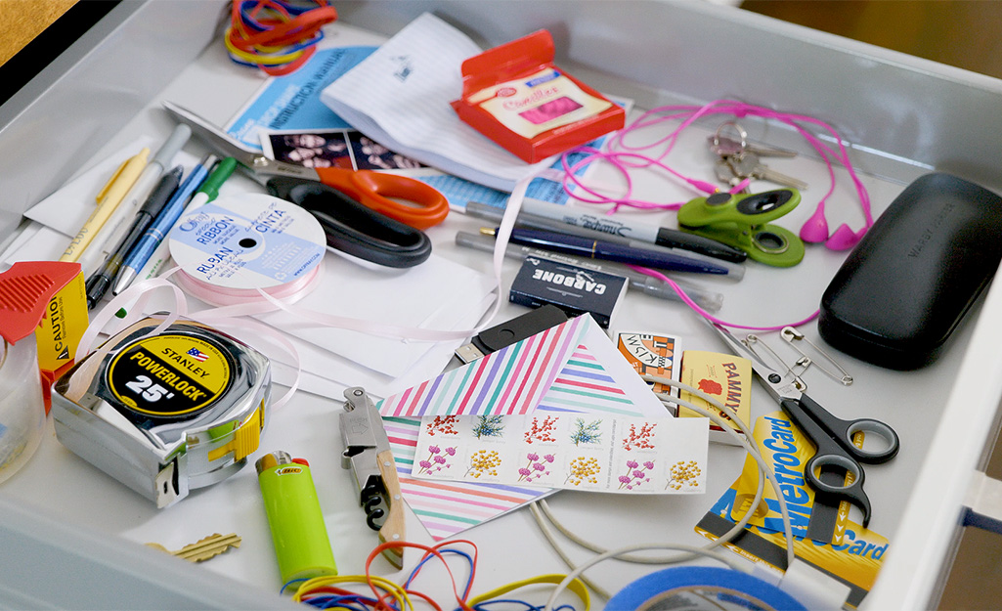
direct distance the striped paper card at (562, 394)–the scissors with orange handle at (344, 180) = 0.181 m.
depth at the striped paper card at (562, 394) = 0.630 m.
the scissors with orange handle at (344, 180) depth from viewpoint = 0.723 m.
